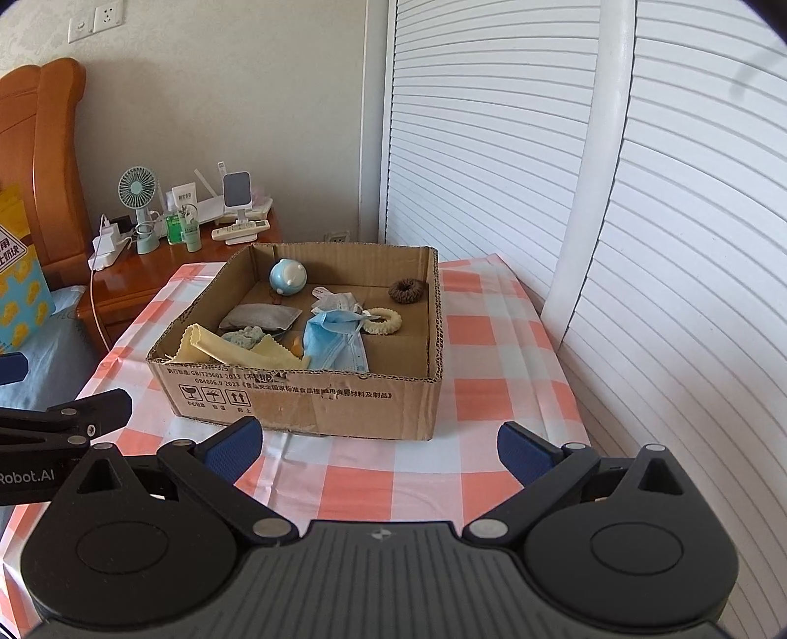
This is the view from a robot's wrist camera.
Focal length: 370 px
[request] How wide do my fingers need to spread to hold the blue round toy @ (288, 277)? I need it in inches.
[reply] About 1.9 inches across.
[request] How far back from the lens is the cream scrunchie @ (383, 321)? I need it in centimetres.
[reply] The cream scrunchie @ (383, 321) sits about 42.4 centimetres away.
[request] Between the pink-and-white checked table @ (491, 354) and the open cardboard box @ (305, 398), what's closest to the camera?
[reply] The open cardboard box.
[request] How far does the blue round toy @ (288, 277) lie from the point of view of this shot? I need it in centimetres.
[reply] 43.3 centimetres or so.
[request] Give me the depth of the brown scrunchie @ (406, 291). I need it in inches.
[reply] Maybe 17.5 inches.
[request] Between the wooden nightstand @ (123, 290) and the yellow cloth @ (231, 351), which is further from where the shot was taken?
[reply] The wooden nightstand.
